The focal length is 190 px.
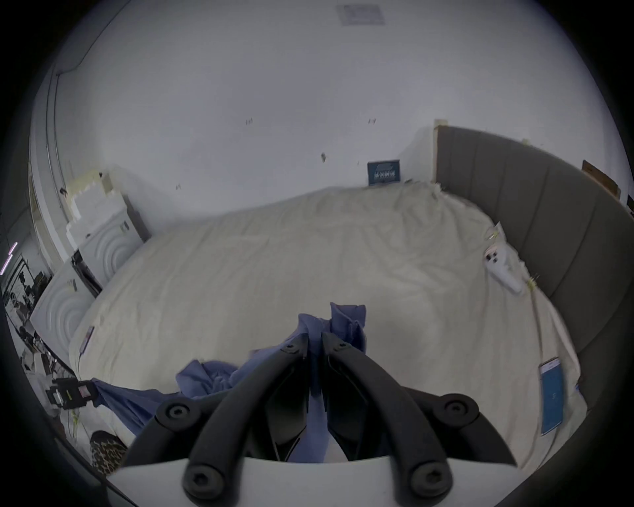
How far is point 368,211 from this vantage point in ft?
2.136

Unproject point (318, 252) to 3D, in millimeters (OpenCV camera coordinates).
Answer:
(2, -4, 524)

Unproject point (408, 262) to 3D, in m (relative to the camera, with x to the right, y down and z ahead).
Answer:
(0.216, 0.021, 0.411)

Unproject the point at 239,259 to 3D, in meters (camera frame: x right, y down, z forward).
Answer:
(-0.256, 0.019, 0.583)

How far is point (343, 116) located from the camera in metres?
0.749

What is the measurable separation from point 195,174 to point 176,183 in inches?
7.64

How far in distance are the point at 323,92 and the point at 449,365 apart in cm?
107.7

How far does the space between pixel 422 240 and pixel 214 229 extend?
2.937ft

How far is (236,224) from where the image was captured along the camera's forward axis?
834mm

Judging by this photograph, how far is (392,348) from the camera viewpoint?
28.1cm

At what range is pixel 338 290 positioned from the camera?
0.404 metres

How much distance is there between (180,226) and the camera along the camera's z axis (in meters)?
1.077

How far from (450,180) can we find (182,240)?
1.346 meters

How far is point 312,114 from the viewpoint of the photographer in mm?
752

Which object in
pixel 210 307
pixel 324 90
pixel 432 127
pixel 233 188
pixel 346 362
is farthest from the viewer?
pixel 233 188

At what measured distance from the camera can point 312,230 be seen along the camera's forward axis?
0.625 metres

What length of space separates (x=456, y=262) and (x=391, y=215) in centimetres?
28.4

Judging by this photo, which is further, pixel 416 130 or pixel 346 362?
pixel 416 130

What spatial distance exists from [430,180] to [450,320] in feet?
3.003

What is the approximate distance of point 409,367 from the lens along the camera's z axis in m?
0.246

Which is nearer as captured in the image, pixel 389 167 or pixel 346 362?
pixel 346 362

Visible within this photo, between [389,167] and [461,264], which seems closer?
[461,264]

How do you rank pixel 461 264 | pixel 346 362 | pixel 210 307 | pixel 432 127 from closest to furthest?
pixel 346 362 → pixel 461 264 → pixel 210 307 → pixel 432 127
